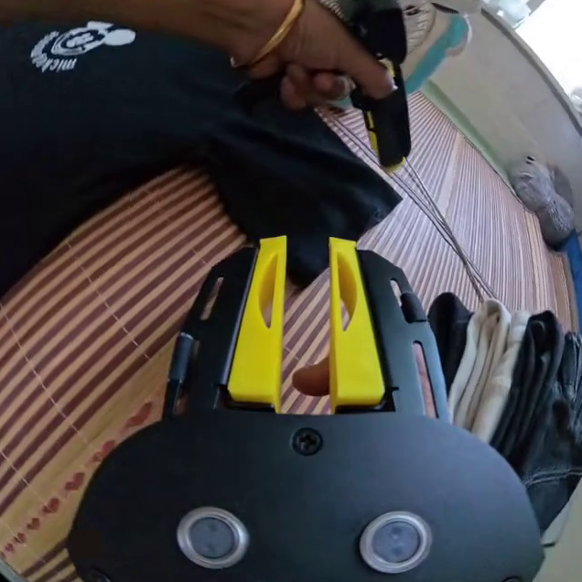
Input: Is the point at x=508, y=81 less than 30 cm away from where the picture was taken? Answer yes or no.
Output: no
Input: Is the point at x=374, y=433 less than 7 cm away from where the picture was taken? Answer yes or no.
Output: yes
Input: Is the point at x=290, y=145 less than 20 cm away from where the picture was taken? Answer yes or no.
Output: no
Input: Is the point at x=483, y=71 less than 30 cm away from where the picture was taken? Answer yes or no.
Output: no
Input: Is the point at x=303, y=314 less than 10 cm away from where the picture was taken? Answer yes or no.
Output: no
